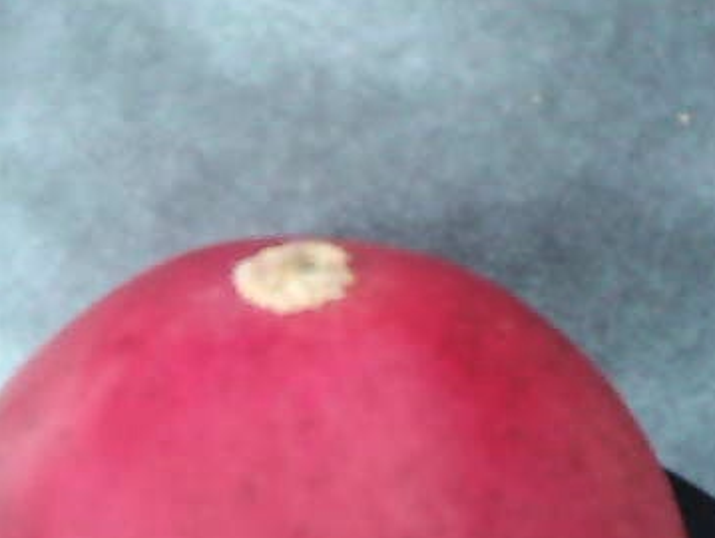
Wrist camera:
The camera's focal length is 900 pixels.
**Question:** How far is point 283,146 from the fruit at 311,507 in centimeters?
**Answer:** 6.6cm.

**Question:** How far is point 34,277 from point 680,262 in centimeters?
**Answer:** 9.3cm.

**Question:** How far is point 698,465 from point 508,104 in centimeters?
**Answer:** 5.6cm.

**Question:** How far is point 608,339 from point 702,74 in centimeters?
**Answer:** 3.6cm.

**Question:** Checking: how far is the fruit at 311,507 from my camera right now in centimeters?
**Answer:** 6.9cm.

**Question:** Taking 20cm as the threshold, is point 508,104 beyond it from the camera? True or false?
**Answer:** False.

